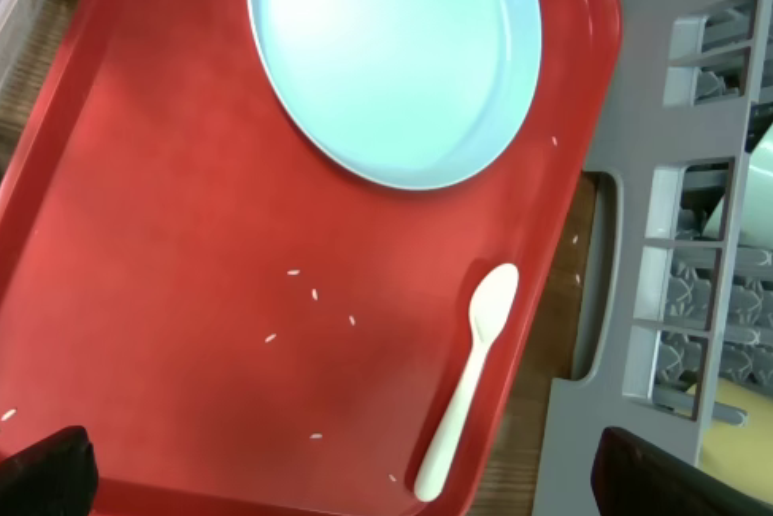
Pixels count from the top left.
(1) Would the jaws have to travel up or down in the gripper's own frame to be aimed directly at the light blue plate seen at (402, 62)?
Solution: up
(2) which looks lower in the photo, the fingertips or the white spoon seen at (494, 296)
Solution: the fingertips
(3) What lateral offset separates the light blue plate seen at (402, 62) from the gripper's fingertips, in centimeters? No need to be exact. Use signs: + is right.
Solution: 3
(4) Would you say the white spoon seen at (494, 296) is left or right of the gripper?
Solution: right
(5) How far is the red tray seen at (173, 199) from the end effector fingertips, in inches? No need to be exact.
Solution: 7
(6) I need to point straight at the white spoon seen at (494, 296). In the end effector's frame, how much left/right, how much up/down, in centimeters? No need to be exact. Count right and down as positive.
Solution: (9, 9)
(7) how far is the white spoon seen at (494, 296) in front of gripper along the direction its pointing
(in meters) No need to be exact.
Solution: 0.22
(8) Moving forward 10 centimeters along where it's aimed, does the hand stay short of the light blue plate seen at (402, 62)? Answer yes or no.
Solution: yes
